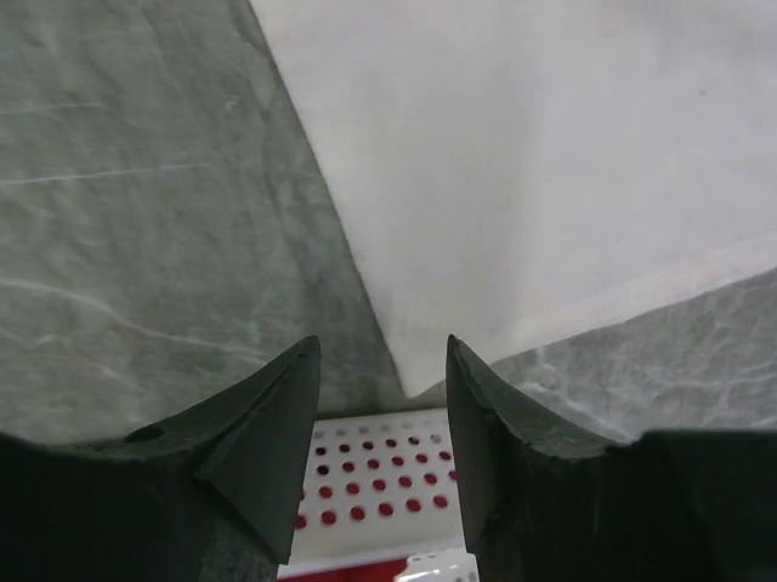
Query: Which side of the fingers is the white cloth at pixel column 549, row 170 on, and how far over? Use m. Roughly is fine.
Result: Right by 0.07 m
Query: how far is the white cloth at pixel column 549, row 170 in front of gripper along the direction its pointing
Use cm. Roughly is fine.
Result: 8 cm
